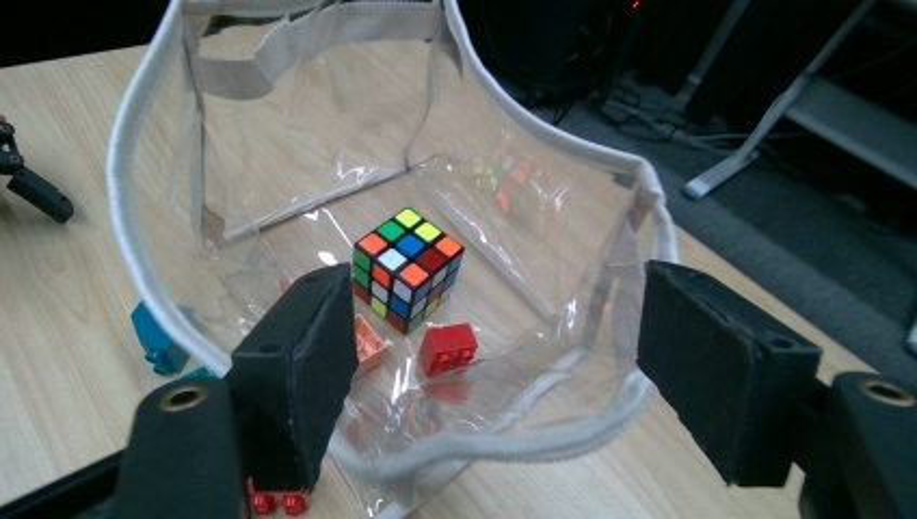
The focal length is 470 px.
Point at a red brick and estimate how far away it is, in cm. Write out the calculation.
Location: (450, 349)
Endpoints: (421, 352), (477, 346)
Apparent size = √((477 - 421)² + (352 - 346)²) = 56 px
Actual size ≈ 3.9 cm
Depth = focal length · actual size / apparent size = 470 · 3.9 / 56 = 32.7 cm
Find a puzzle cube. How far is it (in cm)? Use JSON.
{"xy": [407, 267], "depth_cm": 31.3}
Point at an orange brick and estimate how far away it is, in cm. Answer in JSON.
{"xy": [370, 342], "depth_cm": 31.7}
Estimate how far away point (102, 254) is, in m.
0.340
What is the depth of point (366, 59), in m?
0.355
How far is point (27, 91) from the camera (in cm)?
42.8
